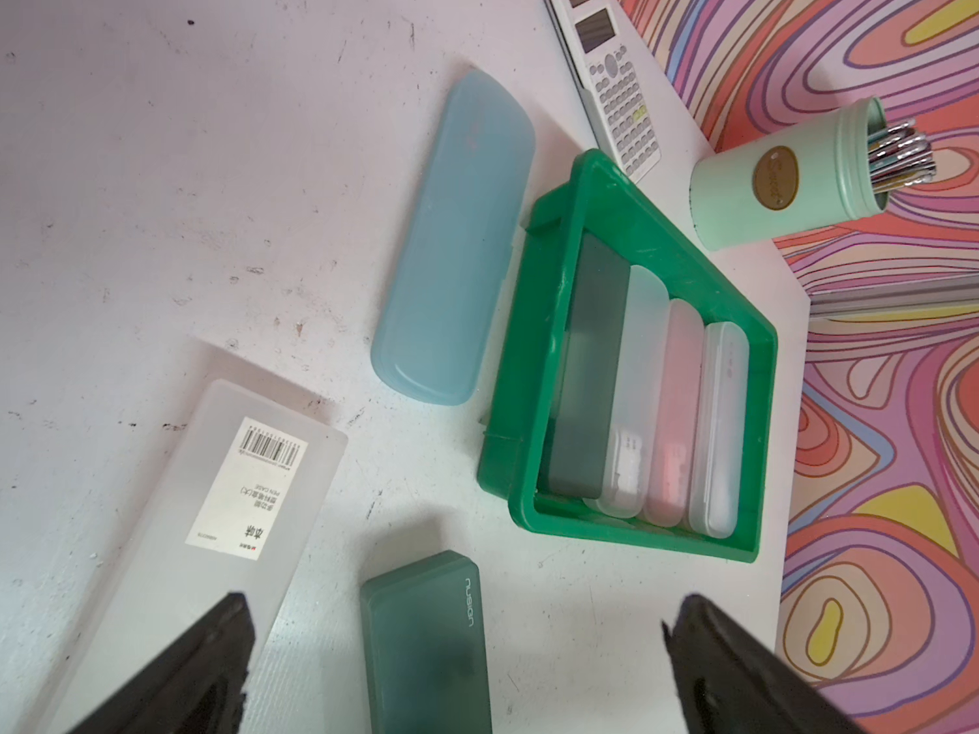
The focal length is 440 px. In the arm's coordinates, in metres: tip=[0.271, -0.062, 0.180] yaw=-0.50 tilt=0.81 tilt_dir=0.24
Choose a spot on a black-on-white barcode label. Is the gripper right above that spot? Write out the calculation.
Black-on-white barcode label: pixel (252, 483)
Where the gripper would land: (276, 496)
Error right in the image ≈ -0.011 m
Error up in the image ≈ 0.008 m
Image right, in the arm's axes = (cos(yaw), sin(yaw)) = (cos(-0.50), sin(-0.50)) = (0.878, -0.479)
Image up, in the arm's axes = (-sin(yaw), cos(yaw)) = (0.479, 0.878)
Move = error right × image right + error up × image up = -0.011 × (0.878, -0.479) + 0.008 × (0.479, 0.878) = (-0.006, 0.012) m
New position = tip + move = (0.271, -0.062) + (-0.006, 0.012) = (0.265, -0.050) m
Distance to move = √((-0.006)² + 0.012²) = 0.013 m
Lined up (within 0.02 m)? 0.013 < 0.02, so yes
